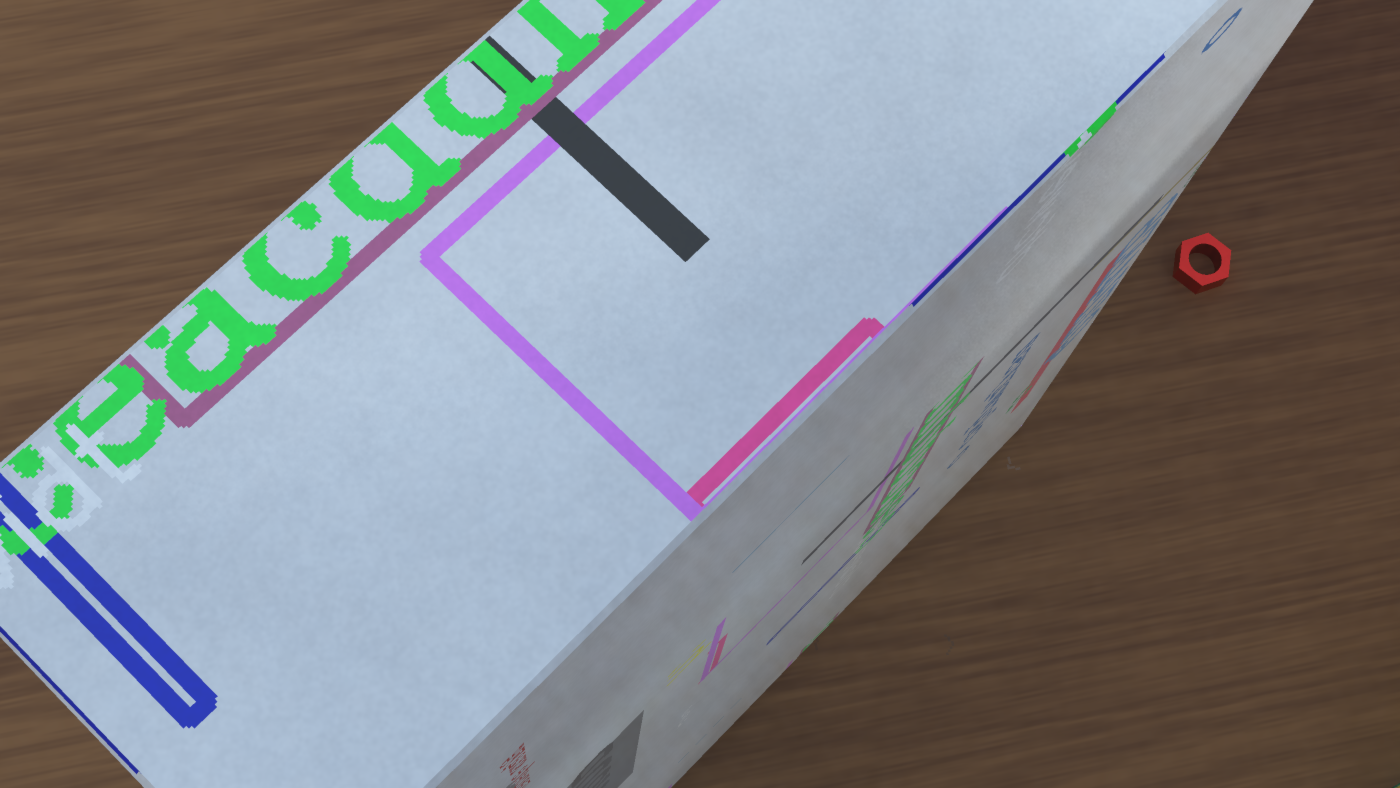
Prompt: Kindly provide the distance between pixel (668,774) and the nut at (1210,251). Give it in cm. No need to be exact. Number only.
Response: 20

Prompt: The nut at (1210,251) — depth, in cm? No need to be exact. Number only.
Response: 57

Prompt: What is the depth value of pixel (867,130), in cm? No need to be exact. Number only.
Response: 25

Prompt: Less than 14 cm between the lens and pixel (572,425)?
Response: nope

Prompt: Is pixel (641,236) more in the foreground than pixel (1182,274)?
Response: yep

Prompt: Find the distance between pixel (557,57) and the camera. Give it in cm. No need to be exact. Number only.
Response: 25

